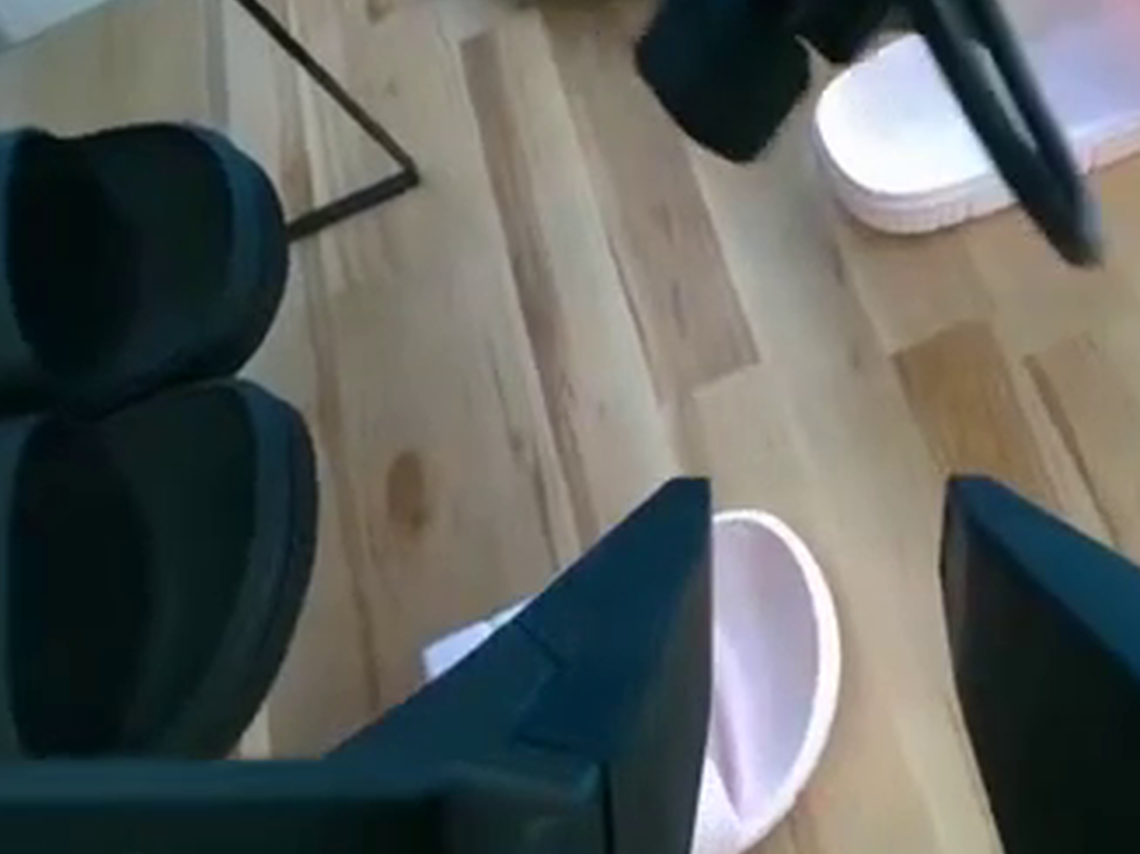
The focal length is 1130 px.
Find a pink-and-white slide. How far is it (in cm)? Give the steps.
Location: (775, 639)
Edges: (760, 839), (781, 522)
Size in pixels = sqrt((781 - 760)^2 + (839 - 522)^2) = 318 px
True size: about 10.3 cm
Depth = focal length * true size / size in pixels = 1130 * 10.3 / 318 = 36.6 cm
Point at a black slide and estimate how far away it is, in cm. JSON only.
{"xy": [1, 273], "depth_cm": 28.4}
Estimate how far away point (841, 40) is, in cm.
30.0
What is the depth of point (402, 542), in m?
0.447
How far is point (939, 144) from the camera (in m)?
0.429
